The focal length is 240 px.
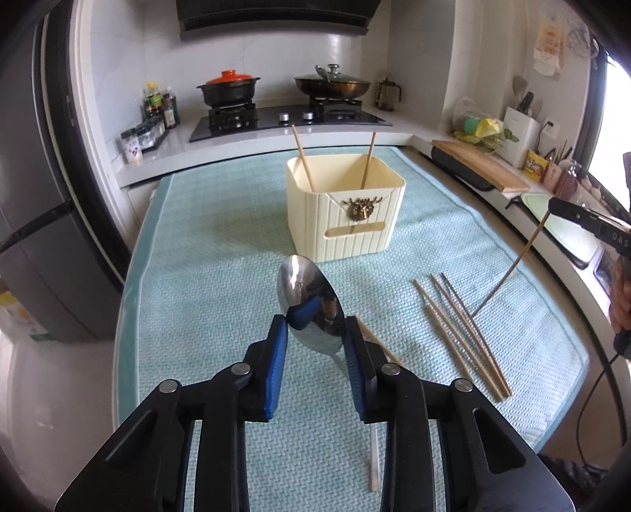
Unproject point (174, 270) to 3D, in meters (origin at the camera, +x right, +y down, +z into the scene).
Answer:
(-0.230, 0.016, 0.360)

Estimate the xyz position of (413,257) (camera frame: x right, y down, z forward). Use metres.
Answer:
(0.177, -0.006, 0.407)

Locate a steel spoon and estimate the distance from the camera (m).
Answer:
(310, 301), 0.126 m

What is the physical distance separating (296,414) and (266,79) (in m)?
1.310

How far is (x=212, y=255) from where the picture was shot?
0.391 metres

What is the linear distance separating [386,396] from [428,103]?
123.3 cm

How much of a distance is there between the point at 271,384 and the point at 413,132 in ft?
3.191

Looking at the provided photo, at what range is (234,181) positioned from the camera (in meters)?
0.571

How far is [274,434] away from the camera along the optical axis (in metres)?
0.210

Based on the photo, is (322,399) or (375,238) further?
(375,238)

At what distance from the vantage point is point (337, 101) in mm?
861

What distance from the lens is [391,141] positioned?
77.5 cm

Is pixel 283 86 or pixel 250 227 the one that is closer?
pixel 250 227

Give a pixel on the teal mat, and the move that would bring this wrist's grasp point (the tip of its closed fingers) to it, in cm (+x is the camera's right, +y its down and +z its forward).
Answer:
(205,275), offset (-16.8, -1.1, 22.5)

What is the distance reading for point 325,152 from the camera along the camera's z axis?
69.5 centimetres

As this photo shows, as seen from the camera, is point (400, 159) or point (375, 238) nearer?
point (375, 238)

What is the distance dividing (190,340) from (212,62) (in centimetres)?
120.6

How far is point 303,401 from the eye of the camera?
0.786ft

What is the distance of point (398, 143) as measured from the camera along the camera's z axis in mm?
788
